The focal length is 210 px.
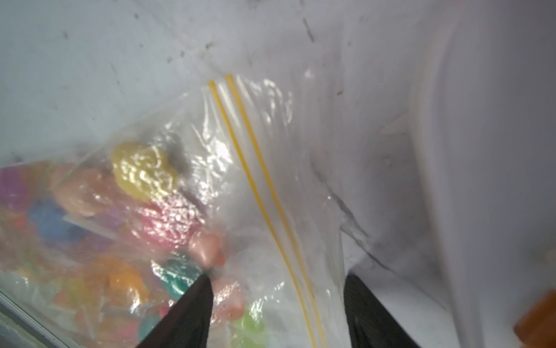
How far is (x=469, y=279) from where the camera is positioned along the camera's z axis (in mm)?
76

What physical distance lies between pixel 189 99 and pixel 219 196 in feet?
0.12

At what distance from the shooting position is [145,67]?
68 mm

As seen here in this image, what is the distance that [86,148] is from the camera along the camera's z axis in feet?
0.30

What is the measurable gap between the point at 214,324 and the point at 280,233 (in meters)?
0.07

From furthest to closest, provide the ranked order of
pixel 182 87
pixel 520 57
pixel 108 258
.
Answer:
1. pixel 108 258
2. pixel 182 87
3. pixel 520 57

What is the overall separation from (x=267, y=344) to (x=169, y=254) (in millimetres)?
82

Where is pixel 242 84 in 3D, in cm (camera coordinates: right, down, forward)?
(-1.1, -2.6, 6.4)

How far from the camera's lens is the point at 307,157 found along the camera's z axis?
71mm

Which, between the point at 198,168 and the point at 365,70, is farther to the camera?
the point at 198,168

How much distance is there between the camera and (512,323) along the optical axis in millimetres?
82

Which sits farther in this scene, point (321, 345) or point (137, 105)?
point (321, 345)

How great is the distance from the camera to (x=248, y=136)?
72 mm

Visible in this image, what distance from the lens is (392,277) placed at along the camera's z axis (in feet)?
0.29

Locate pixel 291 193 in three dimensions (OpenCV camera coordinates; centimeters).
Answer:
(0.5, 0.7, 7.9)

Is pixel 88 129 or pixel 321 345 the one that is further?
pixel 321 345

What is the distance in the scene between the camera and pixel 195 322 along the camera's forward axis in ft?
0.27

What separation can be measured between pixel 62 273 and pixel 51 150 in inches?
2.69

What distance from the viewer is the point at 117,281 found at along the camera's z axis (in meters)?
0.11

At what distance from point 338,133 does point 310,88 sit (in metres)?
0.01

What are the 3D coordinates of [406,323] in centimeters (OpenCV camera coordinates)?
(6.0, 6.6, 10.0)

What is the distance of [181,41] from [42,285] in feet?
0.56

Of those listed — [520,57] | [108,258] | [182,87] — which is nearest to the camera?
[520,57]
